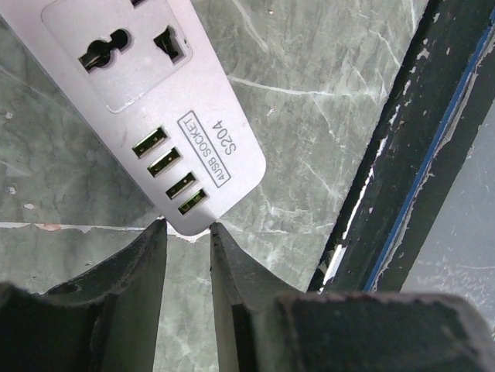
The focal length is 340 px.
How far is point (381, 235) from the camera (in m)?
0.271
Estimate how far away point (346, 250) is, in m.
0.255
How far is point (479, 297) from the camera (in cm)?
45.1
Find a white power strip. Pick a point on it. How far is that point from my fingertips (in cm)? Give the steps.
Where the fingertips would meet: at (188, 227), depth ≈ 14.9 cm
White power strip: at (124, 52), depth ≈ 9.9 cm
Ahead = object depth - fingertip depth = 9.9 - 14.9 = -5.0 cm
Right of the fingertips ≈ -1.7 cm
Down from the fingertips ≈ -5.8 cm
Distance = √(ahead² + right² + down²) = √((-5.0)² + (-1.7)² + (-5.8)²) = 7.8 cm
